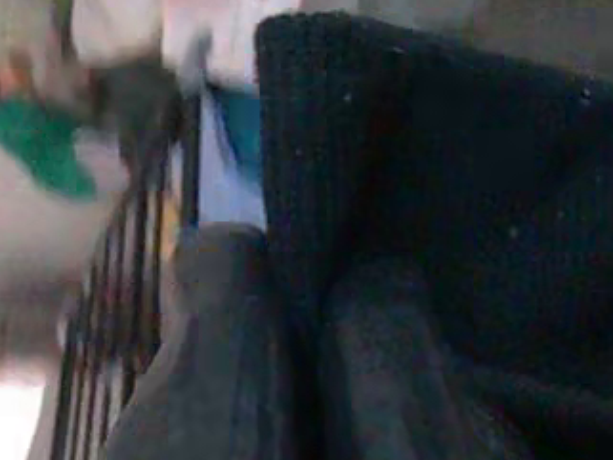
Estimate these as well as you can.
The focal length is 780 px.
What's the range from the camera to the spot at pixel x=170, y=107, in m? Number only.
0.871

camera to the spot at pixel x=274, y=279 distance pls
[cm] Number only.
7.9

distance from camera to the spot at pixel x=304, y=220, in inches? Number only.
3.1

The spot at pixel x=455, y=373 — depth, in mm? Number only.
69

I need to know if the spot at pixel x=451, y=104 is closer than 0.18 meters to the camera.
yes

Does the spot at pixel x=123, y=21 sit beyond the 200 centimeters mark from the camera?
no

